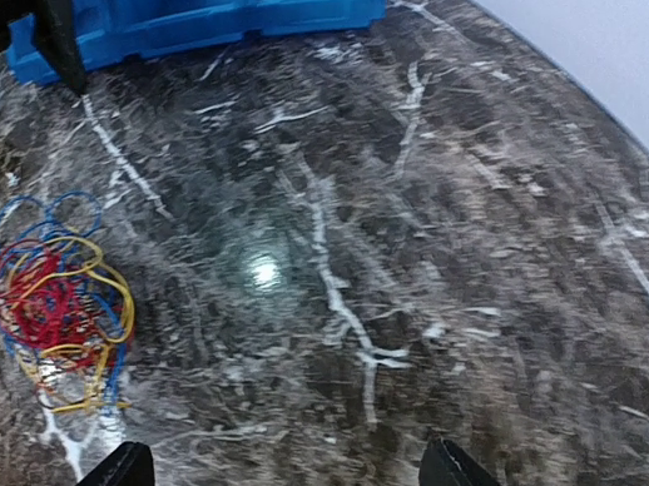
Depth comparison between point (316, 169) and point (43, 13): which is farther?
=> Point (316, 169).
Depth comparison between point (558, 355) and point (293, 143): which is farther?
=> Point (293, 143).
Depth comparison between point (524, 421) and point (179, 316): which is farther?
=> Point (179, 316).
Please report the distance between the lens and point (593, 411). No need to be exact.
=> 25 cm.
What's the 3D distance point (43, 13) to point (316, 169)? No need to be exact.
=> 24 cm.
